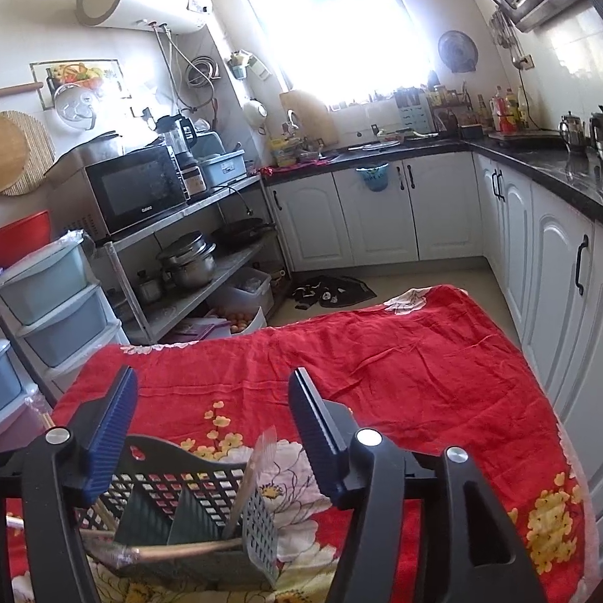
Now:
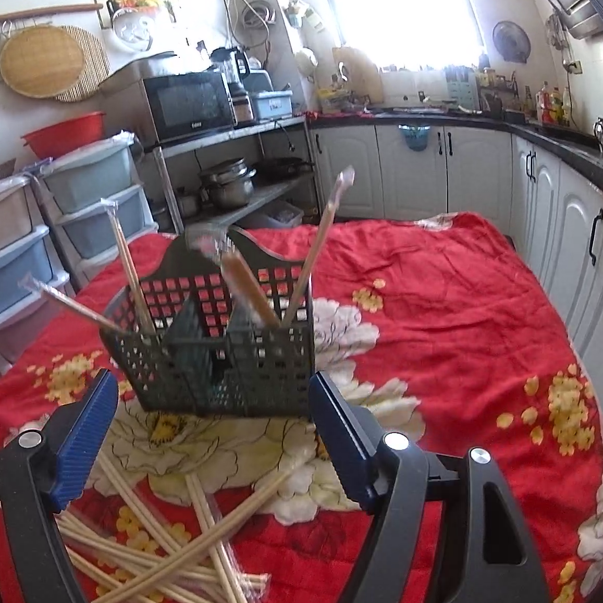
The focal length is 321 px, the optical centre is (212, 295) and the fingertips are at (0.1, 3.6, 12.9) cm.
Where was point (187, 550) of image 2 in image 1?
out of view
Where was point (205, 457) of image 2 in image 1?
out of view
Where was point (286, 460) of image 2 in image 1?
out of view
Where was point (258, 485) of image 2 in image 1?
out of view
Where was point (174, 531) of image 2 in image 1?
out of view
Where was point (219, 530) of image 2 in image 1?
out of view
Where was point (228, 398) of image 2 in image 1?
[188, 574]
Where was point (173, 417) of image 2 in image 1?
[141, 586]
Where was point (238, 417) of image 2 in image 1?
[201, 588]
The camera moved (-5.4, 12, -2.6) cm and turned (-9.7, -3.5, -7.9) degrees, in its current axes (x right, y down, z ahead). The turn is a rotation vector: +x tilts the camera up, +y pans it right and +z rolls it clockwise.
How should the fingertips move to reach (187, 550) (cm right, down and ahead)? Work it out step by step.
Same point in image 1: out of view, so can't triangulate
Depth: about 16.9 cm
Right of the camera: about -1.7 cm
Down from the camera: about 17.7 cm
Offset = (right, down, depth) - fingertips = (-1.7, 17.7, 16.9) - (0.1, 3.6, 12.9) = (-1.8, 14.1, 4.0) cm
Between the fingers? no
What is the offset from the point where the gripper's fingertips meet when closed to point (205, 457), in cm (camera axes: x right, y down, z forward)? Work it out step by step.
Same point in image 1: out of view, so can't triangulate
Depth: about 24.8 cm
Right of the camera: about -0.6 cm
Down from the camera: about 13.8 cm
Offset = (right, down, depth) - fingertips = (-0.6, 13.8, 24.8) - (0.1, 3.6, 12.9) = (-0.7, 10.2, 11.9) cm
Between the fingers? no
